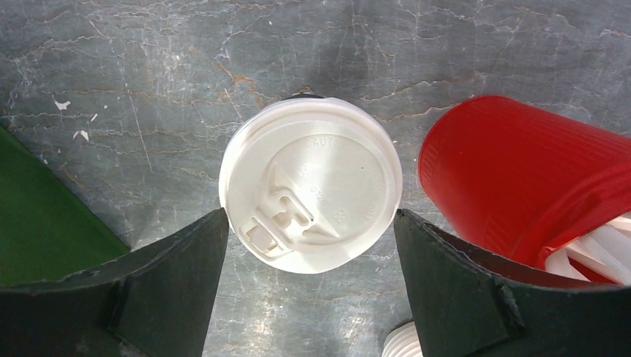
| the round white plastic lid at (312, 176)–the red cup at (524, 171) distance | 4.5 inches. |
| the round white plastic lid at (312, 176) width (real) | 3.2 inches. |
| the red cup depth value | 6.5 inches. |
